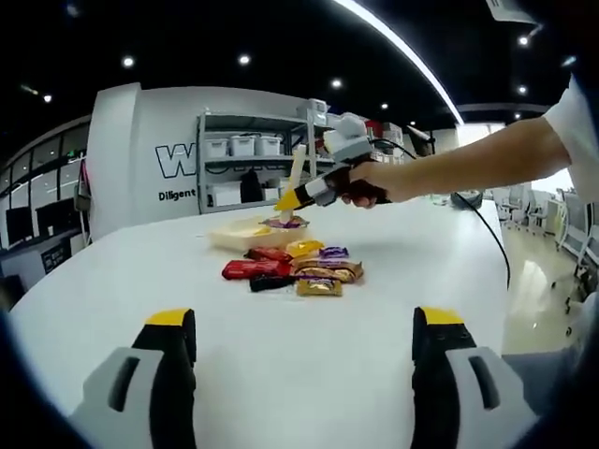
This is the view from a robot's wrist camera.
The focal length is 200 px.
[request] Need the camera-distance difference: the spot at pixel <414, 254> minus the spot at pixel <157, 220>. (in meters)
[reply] -1.82 m.
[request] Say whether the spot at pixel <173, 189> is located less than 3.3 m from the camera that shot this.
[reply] Yes.
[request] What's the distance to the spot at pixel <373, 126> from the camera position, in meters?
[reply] 3.84 m.
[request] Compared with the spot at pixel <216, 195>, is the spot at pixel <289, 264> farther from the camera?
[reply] No.
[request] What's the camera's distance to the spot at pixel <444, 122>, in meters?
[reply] 3.62 m.
